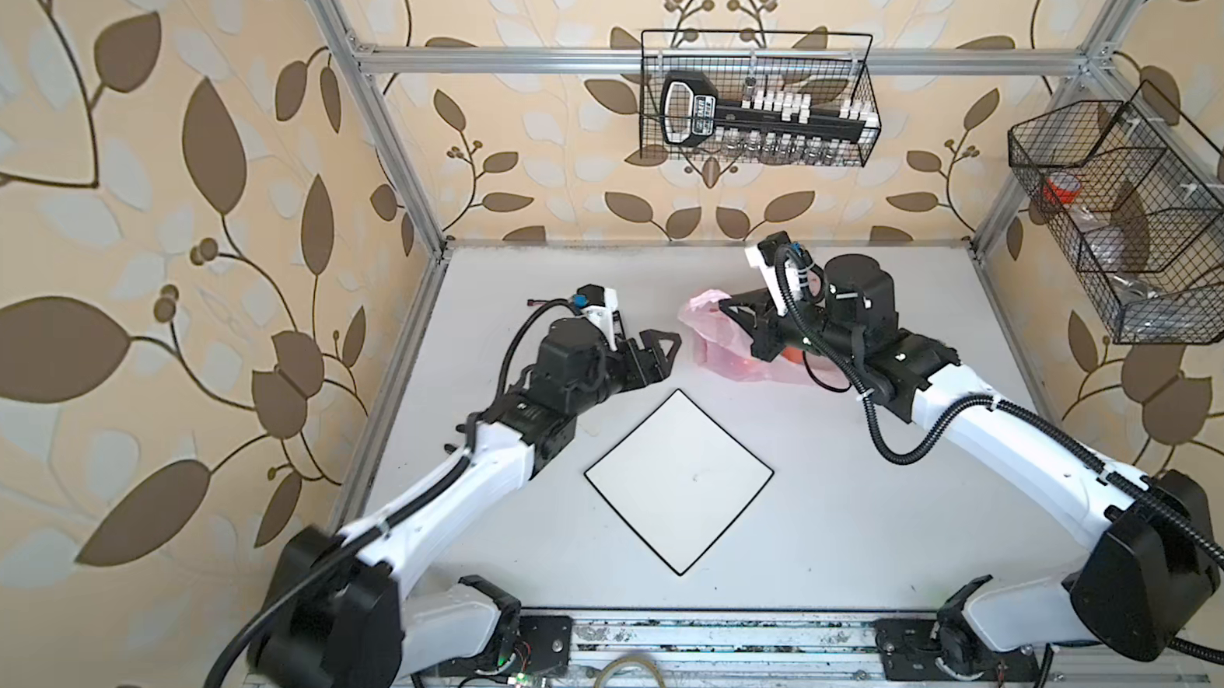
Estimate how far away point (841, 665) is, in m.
0.74
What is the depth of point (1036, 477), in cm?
47.4
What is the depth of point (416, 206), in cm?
118.2
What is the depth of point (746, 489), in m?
0.88
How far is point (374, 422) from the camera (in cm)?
102.4
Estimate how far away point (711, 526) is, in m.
0.84
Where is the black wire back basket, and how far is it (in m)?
(716, 99), 0.840 m
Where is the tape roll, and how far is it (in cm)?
(606, 669), 70.4 cm
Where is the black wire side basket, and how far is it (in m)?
(1170, 243), 0.743 m
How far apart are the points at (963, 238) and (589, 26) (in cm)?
90.0
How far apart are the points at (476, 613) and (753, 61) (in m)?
0.85
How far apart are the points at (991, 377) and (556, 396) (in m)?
0.80
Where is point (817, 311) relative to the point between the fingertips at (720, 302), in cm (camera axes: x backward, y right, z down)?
9.6, 10.5, 1.0
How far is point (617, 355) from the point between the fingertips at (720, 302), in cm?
15.3
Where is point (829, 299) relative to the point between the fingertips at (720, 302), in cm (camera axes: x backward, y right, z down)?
15.4, 10.3, -0.3
